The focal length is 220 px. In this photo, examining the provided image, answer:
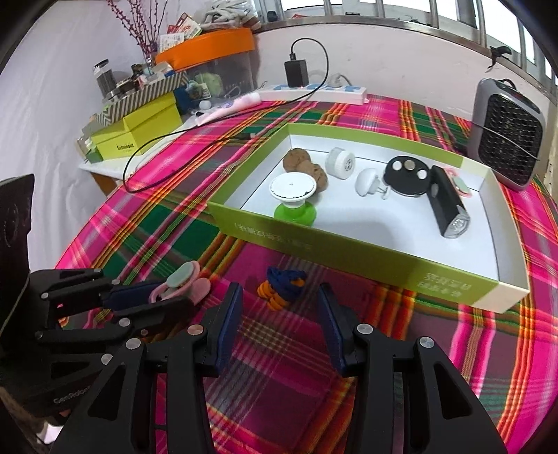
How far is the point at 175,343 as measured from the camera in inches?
2.64

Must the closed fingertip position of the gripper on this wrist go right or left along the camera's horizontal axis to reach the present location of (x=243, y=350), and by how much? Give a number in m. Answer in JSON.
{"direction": "left", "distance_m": 0.021}

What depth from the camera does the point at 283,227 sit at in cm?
12.8

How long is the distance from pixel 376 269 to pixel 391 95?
21.17 inches

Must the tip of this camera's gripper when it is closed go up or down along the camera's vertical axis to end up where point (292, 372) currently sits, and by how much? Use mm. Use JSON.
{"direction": "down", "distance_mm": 40}

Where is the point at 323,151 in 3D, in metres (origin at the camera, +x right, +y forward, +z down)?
(0.052, 0.230, -0.095)

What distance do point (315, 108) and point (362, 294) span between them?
34.7 cm

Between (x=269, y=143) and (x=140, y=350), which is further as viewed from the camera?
(x=269, y=143)

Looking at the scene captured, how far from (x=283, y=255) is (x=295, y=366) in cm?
7.8

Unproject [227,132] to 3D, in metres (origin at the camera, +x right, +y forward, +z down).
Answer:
(-0.083, 0.325, -0.171)

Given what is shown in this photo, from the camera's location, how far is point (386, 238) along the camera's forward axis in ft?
0.481

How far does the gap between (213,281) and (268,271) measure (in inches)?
1.79

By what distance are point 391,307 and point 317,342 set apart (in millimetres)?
50

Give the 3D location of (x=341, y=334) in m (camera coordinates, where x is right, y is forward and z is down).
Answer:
(0.025, 0.075, 0.039)

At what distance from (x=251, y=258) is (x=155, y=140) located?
405 millimetres

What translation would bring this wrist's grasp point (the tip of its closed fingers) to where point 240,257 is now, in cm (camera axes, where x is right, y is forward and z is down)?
(-2.9, 3.0, -1.9)

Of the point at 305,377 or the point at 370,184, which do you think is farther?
the point at 370,184

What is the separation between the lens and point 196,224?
191 mm

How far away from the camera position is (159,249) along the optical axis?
0.590 feet

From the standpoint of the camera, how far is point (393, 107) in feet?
1.098

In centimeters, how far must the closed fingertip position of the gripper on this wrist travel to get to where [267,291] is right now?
0.8

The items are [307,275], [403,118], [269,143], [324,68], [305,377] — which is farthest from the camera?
[324,68]

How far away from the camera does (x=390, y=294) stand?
120 mm

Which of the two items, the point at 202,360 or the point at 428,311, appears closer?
the point at 202,360

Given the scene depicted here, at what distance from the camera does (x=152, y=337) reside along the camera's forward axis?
0.404 feet

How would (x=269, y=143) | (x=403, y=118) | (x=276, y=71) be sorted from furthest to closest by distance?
(x=276, y=71)
(x=403, y=118)
(x=269, y=143)

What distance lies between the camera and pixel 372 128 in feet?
0.875
